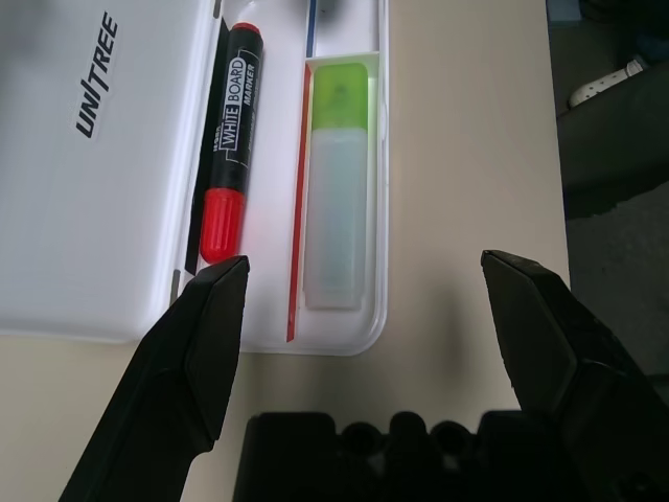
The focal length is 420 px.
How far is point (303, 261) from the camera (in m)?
0.18
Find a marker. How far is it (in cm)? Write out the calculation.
Pixel: (226, 194)
Opposite edges: (214, 141), (251, 146)
Apparent size = sqrt((251 - 214)^2 + (146 - 141)^2) = 37 px
True size: about 1.7 cm
Distance from the camera = focal length * true size / apparent size = 420 * 1.7 / 37 = 19.3 cm
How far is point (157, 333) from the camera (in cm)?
8.5
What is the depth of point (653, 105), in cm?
30.8
